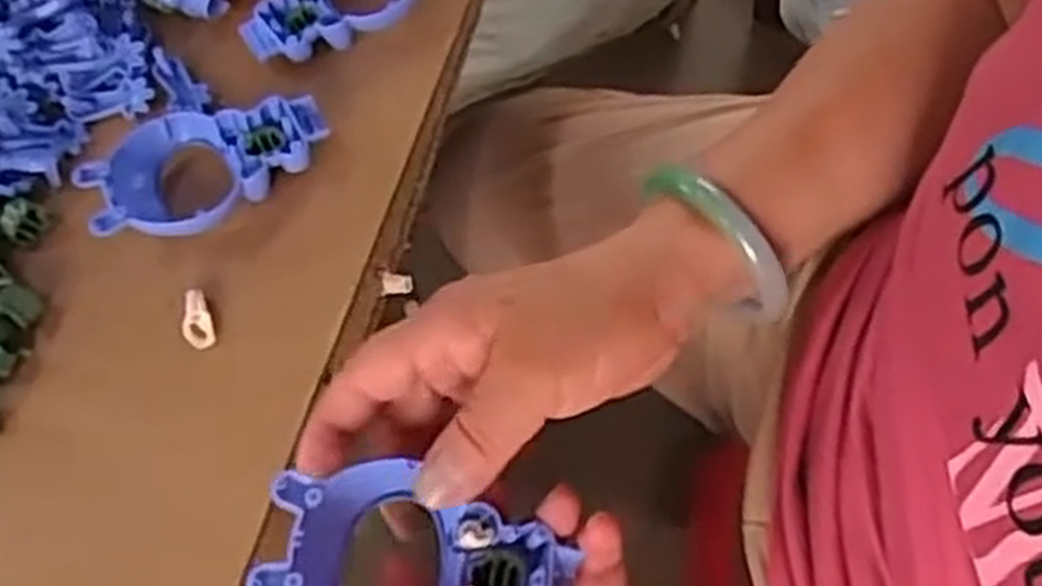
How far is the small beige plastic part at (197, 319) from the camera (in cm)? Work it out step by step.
Endpoints: (190, 289), (202, 351)
True span: about 2.6 cm
Span in the image = sqrt((202 - 190)^2 + (351 - 289)^2) = 63 px
Focal length: about 1070 px
Distance = focal length * true span / span in the image = 1070 * 2.6 / 63 = 44.2 cm
